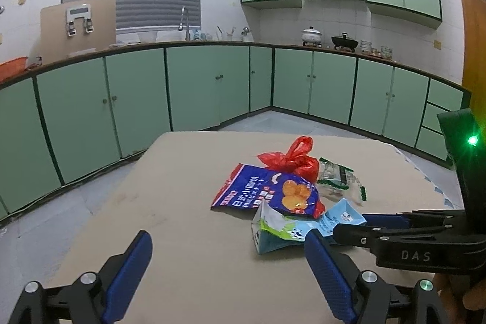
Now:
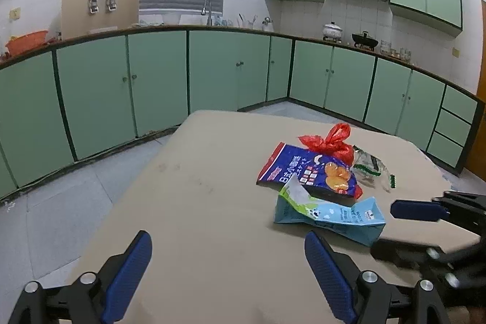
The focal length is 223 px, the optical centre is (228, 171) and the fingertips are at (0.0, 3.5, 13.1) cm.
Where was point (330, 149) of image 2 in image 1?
[290, 166]
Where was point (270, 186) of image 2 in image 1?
[224, 211]
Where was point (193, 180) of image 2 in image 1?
[148, 211]
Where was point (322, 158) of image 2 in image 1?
[280, 176]
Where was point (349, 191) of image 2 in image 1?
[308, 210]
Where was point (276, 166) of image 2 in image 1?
[231, 190]
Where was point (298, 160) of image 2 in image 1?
[255, 181]
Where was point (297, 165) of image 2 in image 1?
[253, 187]
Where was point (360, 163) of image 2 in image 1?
[325, 177]
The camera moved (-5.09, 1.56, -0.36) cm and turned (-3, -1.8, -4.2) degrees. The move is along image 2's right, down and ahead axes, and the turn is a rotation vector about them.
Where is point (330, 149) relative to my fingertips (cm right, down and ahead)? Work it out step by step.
Match in image 1: (290, 166)
Lens distortion: too large to triangulate
Depth ≈ 29.0 cm
Right of the camera ≈ 14.4 cm
Down from the camera ≈ -3.0 cm
Offset = (right, down, depth) − fingertips = (14.4, -3.0, 29.0) − (0.0, 3.5, 13.1) = (14.4, -6.5, 15.9) cm
Between the fingers? no
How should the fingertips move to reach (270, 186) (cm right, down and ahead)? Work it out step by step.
Match in image 1: (224, 211)
Lens distortion: small
Without the rotation = (224, 211) rotated by (3, 1.8, 4.2) degrees = (229, 199)
Disparity in x = 229 − 270 = -41 px
Pixels from centre = 229 − 228 = 1 px
Depth = (focal length × move right − pixels from centre × move ahead) ÷ disparity = (223 × (-5.09) − 1 × (-0.36)) ÷ (-41) = (-1135.07 − (-0.36)) ÷ (-41) = -1134.71 ÷ (-41) = 27.7 cm
Right of the camera = (x − centre x) × depth ÷ focal length = (270 − 228) × 27.7 ÷ 223 = 5.2 cm
Down from the camera = (y − centre y) × depth ÷ focal length = (186 − 171) × 27.7 ÷ 223 = 1.9 cm
Offset = (right, down, depth) − fingertips = (5.2, 1.9, 27.7) − (0.0, 3.5, 13.1) = (5.2, -1.6, 14.6) cm
Between the fingers? no
